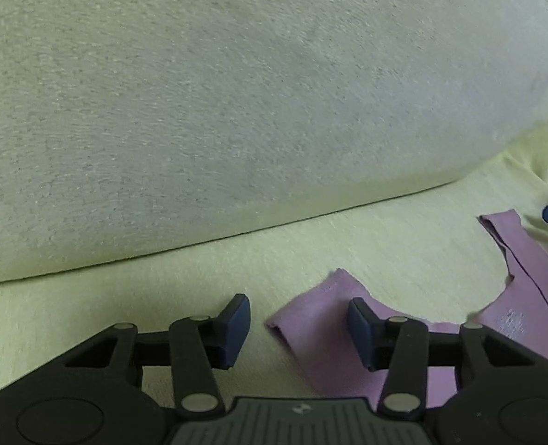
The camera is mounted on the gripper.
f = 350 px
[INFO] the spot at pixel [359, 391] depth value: 13.5 cm.
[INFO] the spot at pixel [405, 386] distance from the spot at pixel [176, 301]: 11.6 cm.
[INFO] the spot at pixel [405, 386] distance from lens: 6.4 cm.
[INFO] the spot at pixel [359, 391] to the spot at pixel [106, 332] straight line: 10.6 cm.
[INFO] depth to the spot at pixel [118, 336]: 8.8 cm.
